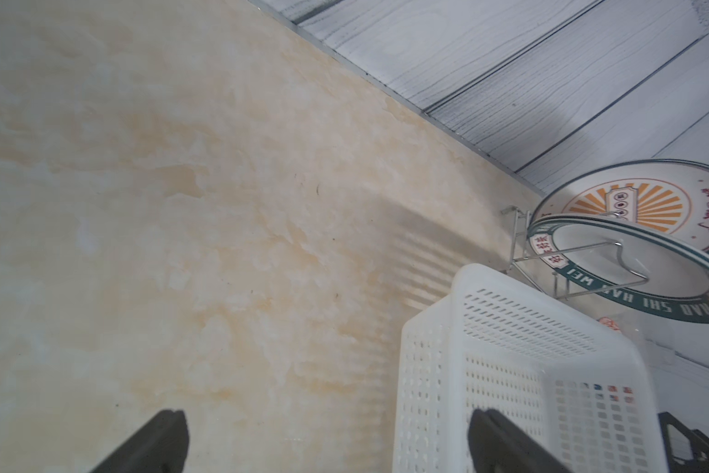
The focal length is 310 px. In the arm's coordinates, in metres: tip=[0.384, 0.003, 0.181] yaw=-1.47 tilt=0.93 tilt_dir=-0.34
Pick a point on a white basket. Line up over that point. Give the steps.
White basket: pixel (499, 348)
Where the gripper would land: (208, 381)
Error right in the image ≈ 0.337 m
Error up in the image ≈ 0.024 m
Image right, in the arm's axes = (cos(yaw), sin(yaw)) = (cos(-1.47), sin(-1.47)) = (0.101, -0.995)
Image up, in the arm's axes = (-sin(yaw), cos(yaw)) = (0.995, 0.101)
Move = error right * image right + error up * image up = 0.337 * (0.101, -0.995) + 0.024 * (0.995, 0.101) = (0.058, -0.333) m
Goal = tip + move = (0.384, 0.003) + (0.058, -0.333) = (0.442, -0.330) m
Distance to move = sqrt(0.058^2 + (-0.333)^2) = 0.338 m
Lined up before the move (within 0.02 m)? 0.338 >= 0.02, so no
